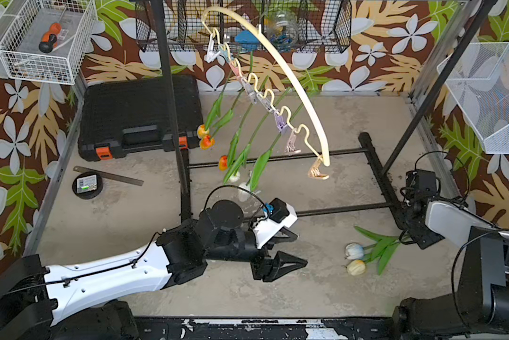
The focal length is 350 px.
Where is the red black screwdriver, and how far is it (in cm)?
(48, 43), 81.0 cm
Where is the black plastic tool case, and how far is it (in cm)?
(122, 115), 106.8 cm
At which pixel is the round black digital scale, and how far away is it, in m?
(86, 186), 0.977 m
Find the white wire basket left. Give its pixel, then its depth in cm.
(43, 36), 81.8 cm
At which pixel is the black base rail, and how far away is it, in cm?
(200, 338), 76.8 cm
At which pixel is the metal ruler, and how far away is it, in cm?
(116, 178), 101.8 cm
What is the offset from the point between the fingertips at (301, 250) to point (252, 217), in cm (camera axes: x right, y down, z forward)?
-10.1, -8.2, -6.7
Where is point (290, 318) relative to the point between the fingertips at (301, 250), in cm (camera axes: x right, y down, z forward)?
-0.6, 19.3, 10.7
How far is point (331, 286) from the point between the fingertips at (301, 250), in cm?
23.0
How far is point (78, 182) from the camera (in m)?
0.98
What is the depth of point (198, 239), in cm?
59.0
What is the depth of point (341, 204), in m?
0.97
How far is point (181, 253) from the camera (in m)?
0.58
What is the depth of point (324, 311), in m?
0.80
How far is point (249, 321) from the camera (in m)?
0.79
